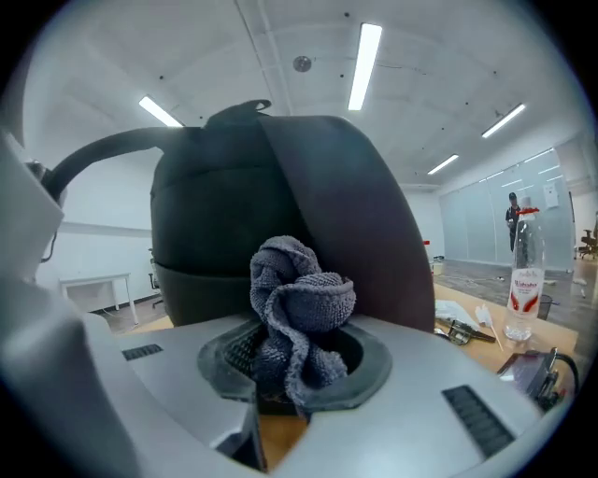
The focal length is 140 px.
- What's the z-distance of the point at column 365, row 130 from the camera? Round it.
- Roughly 282 centimetres.
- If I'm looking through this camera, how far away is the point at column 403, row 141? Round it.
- Roughly 298 centimetres.
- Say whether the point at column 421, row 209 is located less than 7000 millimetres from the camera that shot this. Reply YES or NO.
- YES.
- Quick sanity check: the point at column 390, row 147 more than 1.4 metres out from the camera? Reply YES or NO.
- YES.
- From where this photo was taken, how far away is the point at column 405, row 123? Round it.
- Roughly 237 centimetres.
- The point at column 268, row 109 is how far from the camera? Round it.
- Roughly 202 centimetres.
